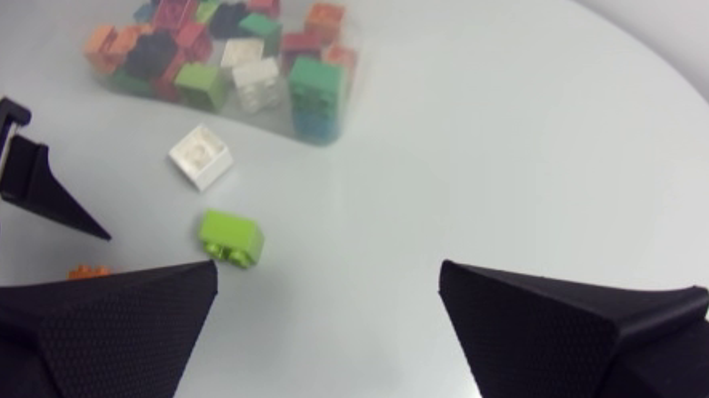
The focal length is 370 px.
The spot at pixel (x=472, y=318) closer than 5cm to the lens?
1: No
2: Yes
1
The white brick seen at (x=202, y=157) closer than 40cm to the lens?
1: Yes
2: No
1
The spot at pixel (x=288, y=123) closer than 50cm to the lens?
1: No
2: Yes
2
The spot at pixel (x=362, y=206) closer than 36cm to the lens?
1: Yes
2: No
1
